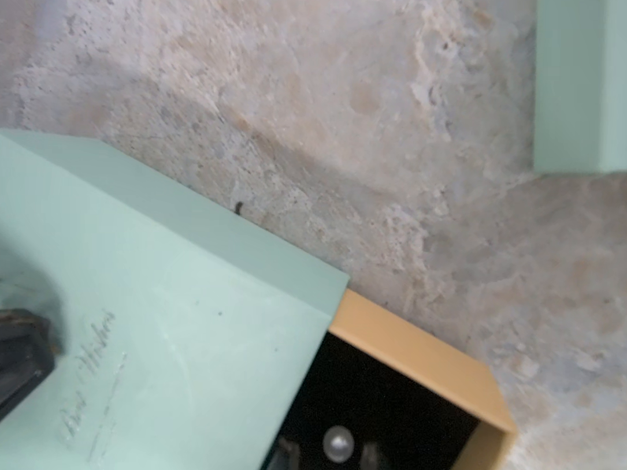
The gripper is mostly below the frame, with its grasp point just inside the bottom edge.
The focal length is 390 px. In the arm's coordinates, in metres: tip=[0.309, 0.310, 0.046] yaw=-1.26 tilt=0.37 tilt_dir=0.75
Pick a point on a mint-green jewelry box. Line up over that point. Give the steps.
Mint-green jewelry box: pixel (162, 380)
Going straight down, the gripper lands at: (340, 452)
Offset right in the image: about -0.042 m
Offset up in the image: about 0.019 m
Image right, in the arm's axes = (cos(yaw), sin(yaw)) = (cos(-1.26), sin(-1.26)) = (0.306, -0.952)
Image up, in the arm's axes = (-sin(yaw), cos(yaw)) = (0.952, 0.306)
Move = offset right * image right + offset up * image up = -0.042 * (0.306, -0.952) + 0.019 * (0.952, 0.306) = (0.005, 0.046) m
Target = tip + move = (0.309, 0.310) + (0.005, 0.046) = (0.314, 0.356) m
Length of the move = sqrt(0.005^2 + 0.046^2) = 0.046 m
Lined up before the move (within 0.02 m)? 0.046 >= 0.02, so no
